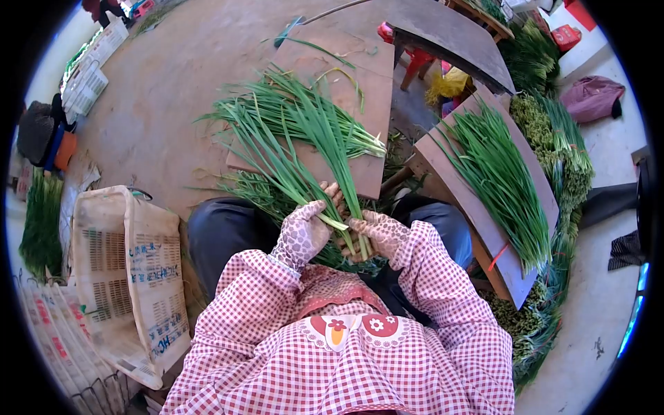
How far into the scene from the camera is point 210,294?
1.012 ft

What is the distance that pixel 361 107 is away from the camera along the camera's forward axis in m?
0.48

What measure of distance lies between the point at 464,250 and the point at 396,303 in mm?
177

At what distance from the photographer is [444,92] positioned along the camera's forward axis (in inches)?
34.31

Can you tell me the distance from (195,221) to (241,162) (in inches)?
6.64

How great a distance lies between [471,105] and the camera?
47.7 centimetres

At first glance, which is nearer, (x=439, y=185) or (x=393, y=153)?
(x=439, y=185)

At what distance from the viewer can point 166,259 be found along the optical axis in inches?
23.19

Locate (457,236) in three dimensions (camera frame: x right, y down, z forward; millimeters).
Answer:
(247, 53, 356)

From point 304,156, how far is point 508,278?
620mm

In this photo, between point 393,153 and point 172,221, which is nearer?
point 172,221

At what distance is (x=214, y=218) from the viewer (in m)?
0.32

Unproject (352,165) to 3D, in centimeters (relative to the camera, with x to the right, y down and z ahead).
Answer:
(4.9, -9.6, 45.5)

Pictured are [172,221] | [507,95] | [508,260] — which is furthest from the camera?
[507,95]

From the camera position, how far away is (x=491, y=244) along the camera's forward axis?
407mm

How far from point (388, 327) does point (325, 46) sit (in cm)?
70.9

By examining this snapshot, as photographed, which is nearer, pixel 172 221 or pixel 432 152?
pixel 432 152

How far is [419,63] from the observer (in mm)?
691

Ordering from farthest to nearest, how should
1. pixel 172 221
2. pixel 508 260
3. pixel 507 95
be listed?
pixel 507 95, pixel 172 221, pixel 508 260

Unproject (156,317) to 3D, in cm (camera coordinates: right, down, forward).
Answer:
(-57.2, 35.6, 45.3)

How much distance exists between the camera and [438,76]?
0.87 meters

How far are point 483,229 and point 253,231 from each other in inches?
20.05

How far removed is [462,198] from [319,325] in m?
0.40
